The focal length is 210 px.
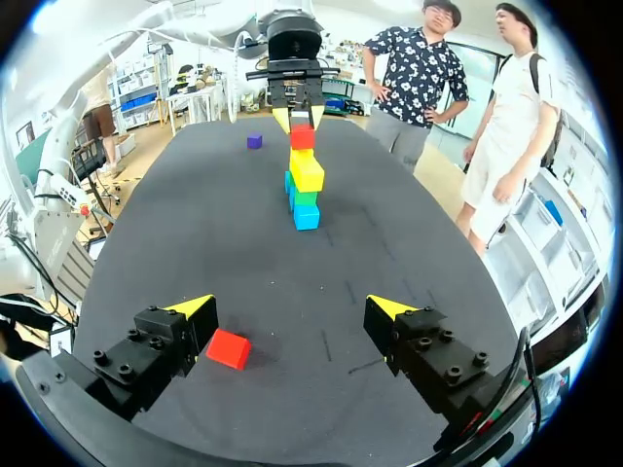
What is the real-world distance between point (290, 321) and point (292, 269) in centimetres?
6.9

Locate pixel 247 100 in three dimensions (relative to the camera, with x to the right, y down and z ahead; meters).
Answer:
(-0.923, -2.297, 3.156)

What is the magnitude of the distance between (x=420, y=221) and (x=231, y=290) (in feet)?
1.11

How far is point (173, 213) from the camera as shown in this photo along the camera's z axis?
304 millimetres

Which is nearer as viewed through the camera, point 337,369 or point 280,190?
point 337,369

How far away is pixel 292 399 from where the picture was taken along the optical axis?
14.2 centimetres

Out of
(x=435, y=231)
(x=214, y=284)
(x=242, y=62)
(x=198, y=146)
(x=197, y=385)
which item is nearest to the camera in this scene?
(x=197, y=385)

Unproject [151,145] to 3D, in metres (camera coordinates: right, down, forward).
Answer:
(-2.121, -1.177, 2.238)

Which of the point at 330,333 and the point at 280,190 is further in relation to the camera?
the point at 280,190

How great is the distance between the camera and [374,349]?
0.592 ft

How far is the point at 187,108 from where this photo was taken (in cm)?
254.6

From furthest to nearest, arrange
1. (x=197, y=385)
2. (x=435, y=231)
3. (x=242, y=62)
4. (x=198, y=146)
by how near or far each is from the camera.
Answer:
(x=242, y=62), (x=198, y=146), (x=435, y=231), (x=197, y=385)

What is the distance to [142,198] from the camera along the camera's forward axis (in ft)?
1.07

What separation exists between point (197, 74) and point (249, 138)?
6.187 ft

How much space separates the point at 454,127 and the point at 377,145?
13.070 ft

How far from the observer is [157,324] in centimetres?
5.9

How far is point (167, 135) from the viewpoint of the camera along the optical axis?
2457mm

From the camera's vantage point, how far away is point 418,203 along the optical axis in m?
0.38

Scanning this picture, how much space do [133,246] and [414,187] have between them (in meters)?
0.57

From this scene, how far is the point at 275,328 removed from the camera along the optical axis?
0.20 metres

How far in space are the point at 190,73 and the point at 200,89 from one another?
237mm

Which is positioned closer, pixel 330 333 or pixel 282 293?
pixel 330 333

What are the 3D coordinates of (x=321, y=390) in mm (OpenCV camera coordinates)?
(22, 156, 149)
